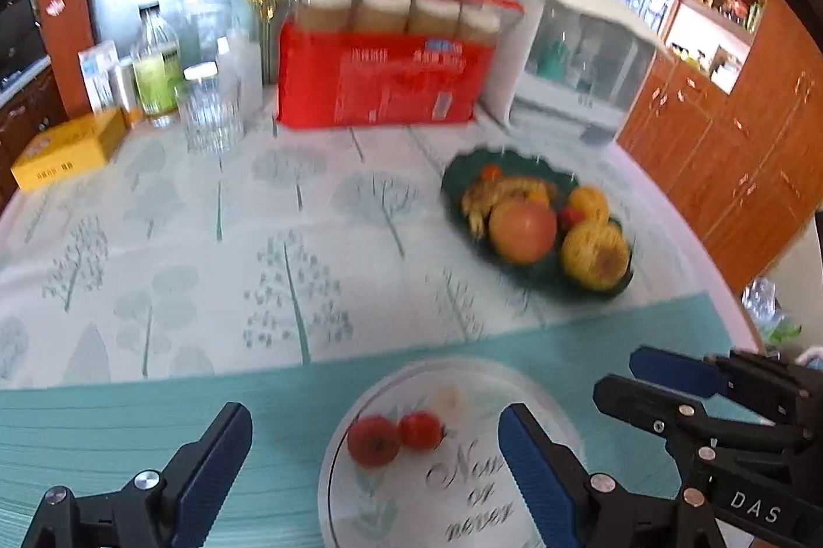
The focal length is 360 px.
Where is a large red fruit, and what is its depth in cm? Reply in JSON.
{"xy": [374, 445], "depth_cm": 19.9}
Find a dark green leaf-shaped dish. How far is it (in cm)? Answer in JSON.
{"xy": [545, 277], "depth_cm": 30.7}
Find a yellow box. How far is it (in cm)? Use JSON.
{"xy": [96, 132], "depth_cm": 32.3}
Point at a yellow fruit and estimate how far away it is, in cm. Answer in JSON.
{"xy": [594, 251], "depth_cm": 27.3}
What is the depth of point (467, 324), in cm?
28.3
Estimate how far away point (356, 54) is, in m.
0.320
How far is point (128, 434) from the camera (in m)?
0.199
